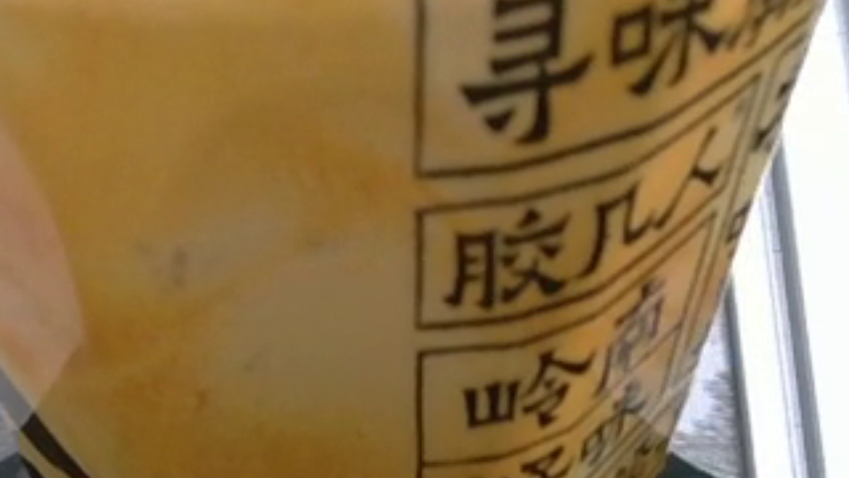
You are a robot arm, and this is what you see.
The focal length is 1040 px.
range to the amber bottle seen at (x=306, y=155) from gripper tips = 10.6 centimeters.
